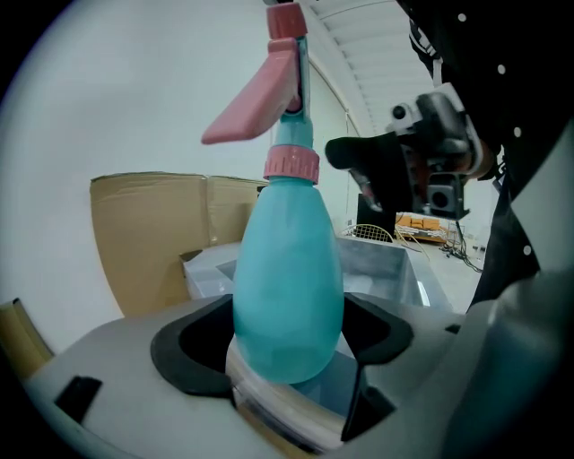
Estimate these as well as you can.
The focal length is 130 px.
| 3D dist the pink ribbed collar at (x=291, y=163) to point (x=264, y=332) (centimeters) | 10 |
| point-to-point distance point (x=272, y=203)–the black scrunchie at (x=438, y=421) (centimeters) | Not visible |
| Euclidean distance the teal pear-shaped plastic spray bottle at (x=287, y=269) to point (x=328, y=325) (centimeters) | 5 |
